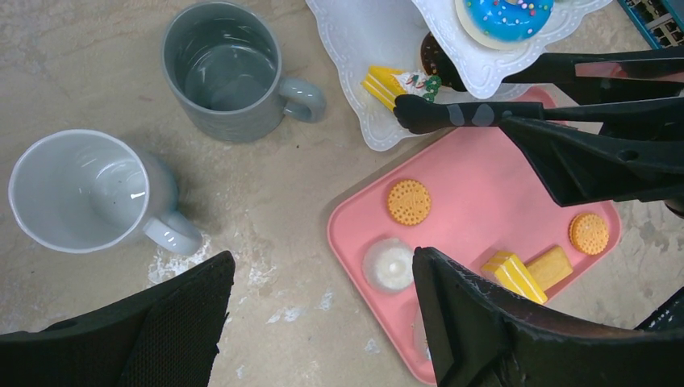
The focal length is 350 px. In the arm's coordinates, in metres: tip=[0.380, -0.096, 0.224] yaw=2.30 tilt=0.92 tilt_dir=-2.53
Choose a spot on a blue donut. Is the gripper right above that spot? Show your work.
Blue donut: pixel (509, 20)
Going straight down, the gripper lands at: (306, 238)
Error right in the picture ≈ 0.123 m
Error up in the picture ≈ 0.148 m
Picture right, in the arm's axes = (cos(yaw), sin(yaw)) = (cos(2.30), sin(2.30)) = (-0.666, 0.746)
Picture up, in the arm's axes = (-sin(yaw), cos(yaw)) = (-0.746, -0.666)
Move = error right × picture right + error up × picture up = 0.123 × (-0.666, 0.746) + 0.148 × (-0.746, -0.666) = (-0.192, -0.007) m
New position = tip + move = (0.380, -0.096) + (-0.192, -0.007) = (0.188, -0.103) m
Distance to move = √((-0.192)² + (-0.007)²) = 0.192 m
Lined up (within 0.02 m)? 0.192 ≥ 0.02, so no
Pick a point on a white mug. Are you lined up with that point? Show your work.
White mug: pixel (93, 191)
Going straight down, the gripper lands at: (306, 238)
Error right in the picture ≈ -0.194 m
Error up in the picture ≈ 0.042 m
Picture right, in the arm's axes = (cos(yaw), sin(yaw)) = (cos(2.30), sin(2.30)) = (-0.666, 0.746)
Picture up, in the arm's axes = (-sin(yaw), cos(yaw)) = (-0.746, -0.666)
Move = error right × picture right + error up × picture up = -0.194 × (-0.666, 0.746) + 0.042 × (-0.746, -0.666) = (0.098, -0.173) m
New position = tip + move = (0.380, -0.096) + (0.098, -0.173) = (0.478, -0.269) m
Distance to move = √(0.098² + (-0.173)²) = 0.199 m
Lined up (within 0.02 m)? 0.199 ≥ 0.02, so no
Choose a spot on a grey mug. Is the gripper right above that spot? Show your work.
Grey mug: pixel (222, 56)
Going straight down, the gripper lands at: (306, 238)
Error right in the picture ≈ -0.084 m
Error up in the picture ≈ 0.173 m
Picture right, in the arm's axes = (cos(yaw), sin(yaw)) = (cos(2.30), sin(2.30)) = (-0.666, 0.746)
Picture up, in the arm's axes = (-sin(yaw), cos(yaw)) = (-0.746, -0.666)
Move = error right × picture right + error up × picture up = -0.084 × (-0.666, 0.746) + 0.173 × (-0.746, -0.666) = (-0.073, -0.178) m
New position = tip + move = (0.380, -0.096) + (-0.073, -0.178) = (0.307, -0.274) m
Distance to move = √((-0.073)² + (-0.178)²) = 0.192 m
Lined up (within 0.02 m)? 0.192 ≥ 0.02, so no
